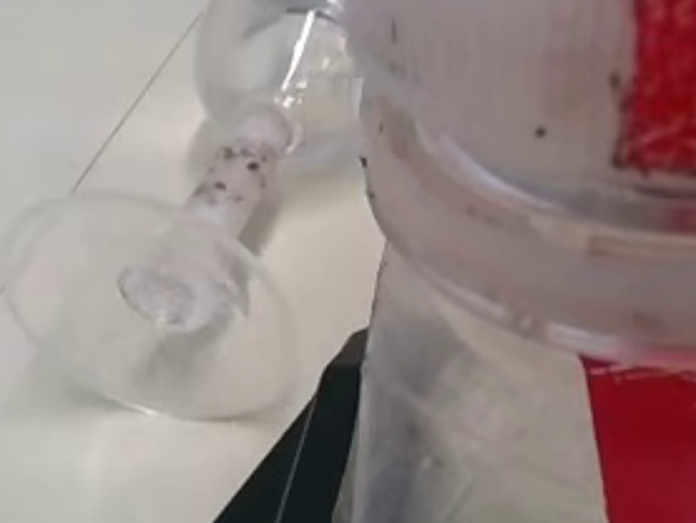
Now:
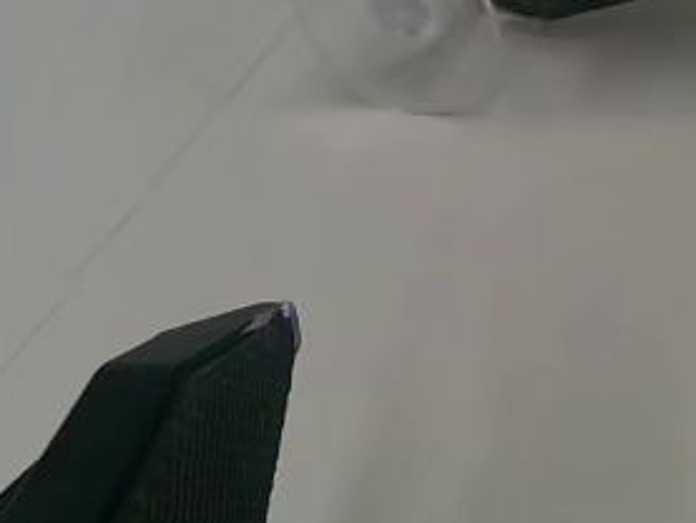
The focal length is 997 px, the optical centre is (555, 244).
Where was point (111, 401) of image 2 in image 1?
on the gripper
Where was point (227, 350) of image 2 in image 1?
on the gripper
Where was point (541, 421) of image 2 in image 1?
out of view
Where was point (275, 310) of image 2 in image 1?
on the gripper
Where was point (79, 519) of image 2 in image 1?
on the gripper
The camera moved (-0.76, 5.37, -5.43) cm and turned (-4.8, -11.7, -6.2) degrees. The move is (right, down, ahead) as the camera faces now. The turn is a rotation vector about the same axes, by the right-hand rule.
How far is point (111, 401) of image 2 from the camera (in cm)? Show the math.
In image 1: it moves with the camera, so can't triangulate
Depth by eye ≈ 7.5 cm
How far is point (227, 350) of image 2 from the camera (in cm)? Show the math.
In image 1: it moves with the camera, so can't triangulate
Depth by eye ≈ 8.6 cm
